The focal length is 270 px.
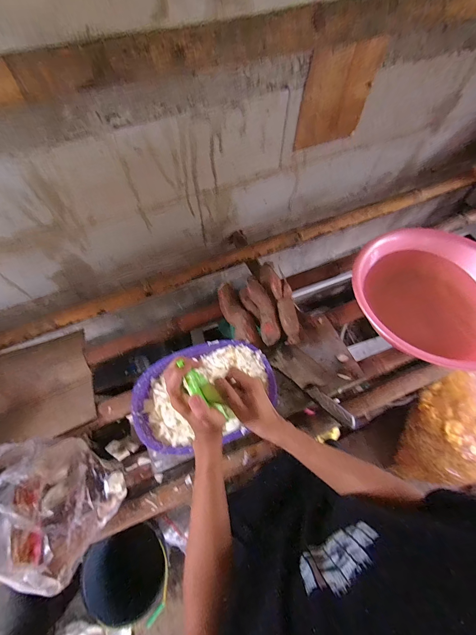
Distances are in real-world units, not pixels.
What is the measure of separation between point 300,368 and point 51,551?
584 millimetres

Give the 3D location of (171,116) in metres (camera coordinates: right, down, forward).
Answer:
(-0.139, -0.424, 0.577)

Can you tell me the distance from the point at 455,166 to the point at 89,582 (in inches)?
84.97

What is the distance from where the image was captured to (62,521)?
48.1cm

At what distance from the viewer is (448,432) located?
112.7 centimetres

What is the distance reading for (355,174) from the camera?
967mm

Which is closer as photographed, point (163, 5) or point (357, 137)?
point (163, 5)

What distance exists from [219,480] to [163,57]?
0.68 meters

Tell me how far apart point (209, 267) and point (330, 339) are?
42.0 cm

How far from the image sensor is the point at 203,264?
33.58 inches

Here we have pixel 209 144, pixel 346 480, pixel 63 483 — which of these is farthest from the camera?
pixel 209 144

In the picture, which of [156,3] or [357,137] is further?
[357,137]

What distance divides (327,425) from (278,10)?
787 mm

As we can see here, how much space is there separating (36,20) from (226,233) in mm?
619

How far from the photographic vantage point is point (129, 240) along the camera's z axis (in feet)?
2.62

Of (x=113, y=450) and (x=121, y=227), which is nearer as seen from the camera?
(x=121, y=227)

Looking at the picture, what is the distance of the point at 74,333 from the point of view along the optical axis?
796 millimetres

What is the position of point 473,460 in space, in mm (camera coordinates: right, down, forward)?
(941, 570, 1091)

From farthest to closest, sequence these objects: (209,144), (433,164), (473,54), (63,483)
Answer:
(433,164) → (473,54) → (209,144) → (63,483)

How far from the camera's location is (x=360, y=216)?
979mm

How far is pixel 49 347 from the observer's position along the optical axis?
755 millimetres

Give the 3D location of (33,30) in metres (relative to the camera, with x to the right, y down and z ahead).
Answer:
(-0.290, -0.408, 0.388)

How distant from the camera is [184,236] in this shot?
0.88 m
